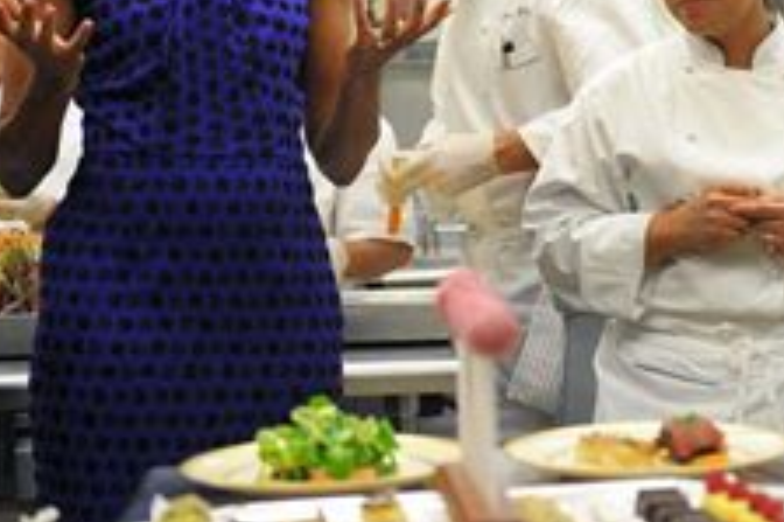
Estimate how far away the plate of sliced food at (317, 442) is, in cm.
173.2
